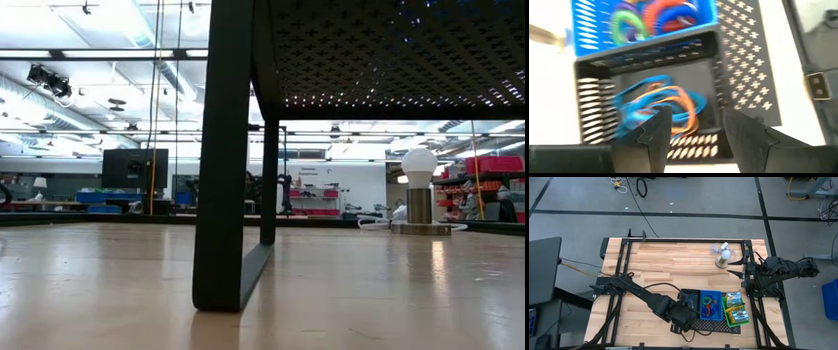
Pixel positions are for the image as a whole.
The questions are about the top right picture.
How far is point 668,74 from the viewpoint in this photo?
0.313m

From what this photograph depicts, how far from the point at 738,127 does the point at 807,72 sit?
0.274 m

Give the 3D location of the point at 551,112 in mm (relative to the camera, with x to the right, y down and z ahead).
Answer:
(-350, 66, 407)

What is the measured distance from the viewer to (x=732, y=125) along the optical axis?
0.297 ft

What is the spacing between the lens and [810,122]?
0.884 feet

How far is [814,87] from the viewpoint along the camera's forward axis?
0.823ft

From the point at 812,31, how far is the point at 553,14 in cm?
63.1

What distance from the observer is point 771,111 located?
0.924 feet

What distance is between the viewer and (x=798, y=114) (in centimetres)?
27.4

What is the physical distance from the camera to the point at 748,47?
30.0 cm

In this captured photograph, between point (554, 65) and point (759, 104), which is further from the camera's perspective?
point (554, 65)

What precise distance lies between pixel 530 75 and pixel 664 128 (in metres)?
0.555

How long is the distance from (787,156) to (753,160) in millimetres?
22

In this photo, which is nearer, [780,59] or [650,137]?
[650,137]

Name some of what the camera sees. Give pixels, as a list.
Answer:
- small black bin (644, 53)
- blue bin (582, 34)
- black mesh tray (717, 83)

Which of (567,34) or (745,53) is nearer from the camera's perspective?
(745,53)

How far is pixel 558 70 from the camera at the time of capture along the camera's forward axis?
41.5 cm

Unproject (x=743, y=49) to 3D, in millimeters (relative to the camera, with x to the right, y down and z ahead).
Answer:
(113, -75, 302)
